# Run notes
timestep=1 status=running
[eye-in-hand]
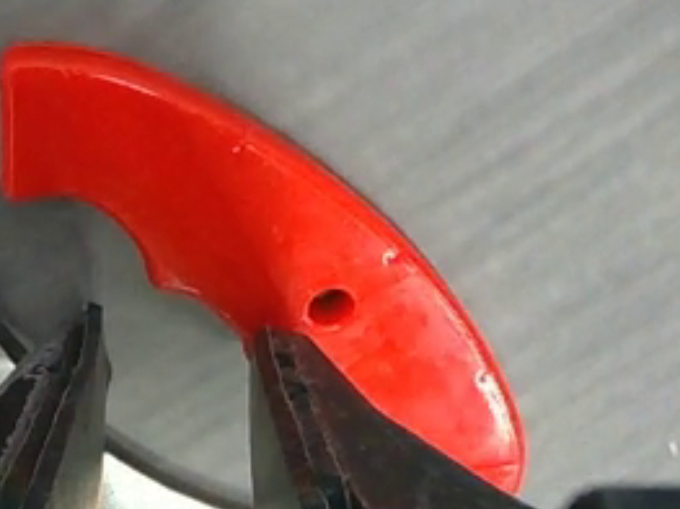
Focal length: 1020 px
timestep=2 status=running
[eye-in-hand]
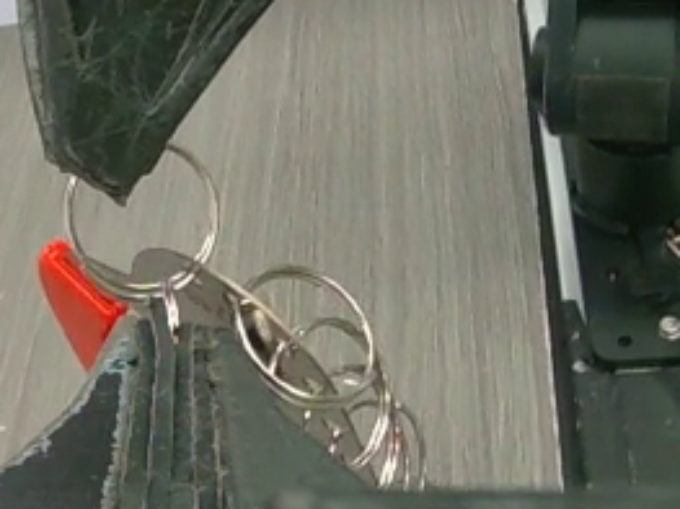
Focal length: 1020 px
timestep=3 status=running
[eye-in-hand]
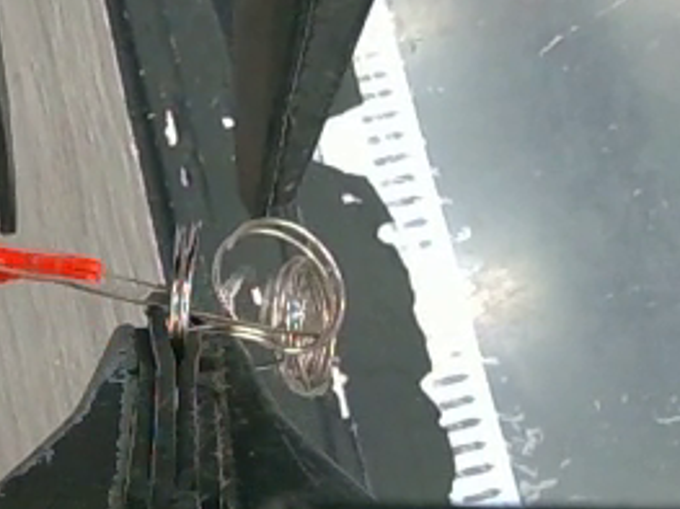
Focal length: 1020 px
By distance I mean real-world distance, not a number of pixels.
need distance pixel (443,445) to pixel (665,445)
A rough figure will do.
0.11 m.
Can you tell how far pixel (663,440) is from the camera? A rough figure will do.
0.50 m.
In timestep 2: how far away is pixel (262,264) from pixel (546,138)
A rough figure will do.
0.17 m.
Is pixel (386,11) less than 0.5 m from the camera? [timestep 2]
No.
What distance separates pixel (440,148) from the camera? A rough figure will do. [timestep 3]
0.51 m.
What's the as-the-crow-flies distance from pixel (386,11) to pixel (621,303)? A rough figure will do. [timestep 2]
0.29 m.
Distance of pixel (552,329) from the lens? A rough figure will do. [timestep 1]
0.17 m.
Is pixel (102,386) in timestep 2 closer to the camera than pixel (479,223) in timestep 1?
Yes.
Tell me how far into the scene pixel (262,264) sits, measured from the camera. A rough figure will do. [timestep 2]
0.58 m.
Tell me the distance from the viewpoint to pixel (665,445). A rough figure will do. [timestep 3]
0.50 m.
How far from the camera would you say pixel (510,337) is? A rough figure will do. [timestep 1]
0.17 m.
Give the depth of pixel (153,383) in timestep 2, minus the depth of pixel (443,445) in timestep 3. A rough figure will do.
-0.37 m.
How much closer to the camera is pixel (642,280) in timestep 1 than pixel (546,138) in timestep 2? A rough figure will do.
0.41 m.
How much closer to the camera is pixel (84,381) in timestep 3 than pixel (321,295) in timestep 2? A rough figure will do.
0.08 m.
